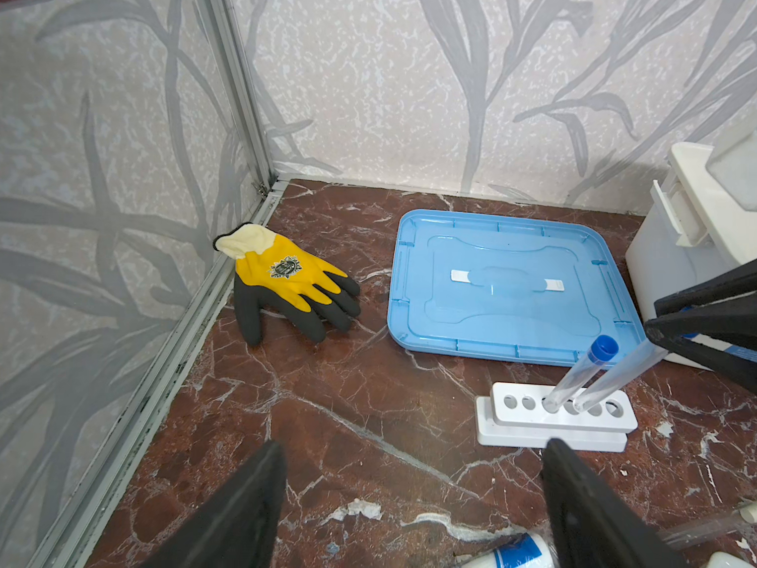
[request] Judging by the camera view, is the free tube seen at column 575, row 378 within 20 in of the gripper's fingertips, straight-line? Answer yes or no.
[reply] yes
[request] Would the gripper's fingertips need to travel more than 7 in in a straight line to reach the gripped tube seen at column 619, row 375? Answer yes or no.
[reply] yes
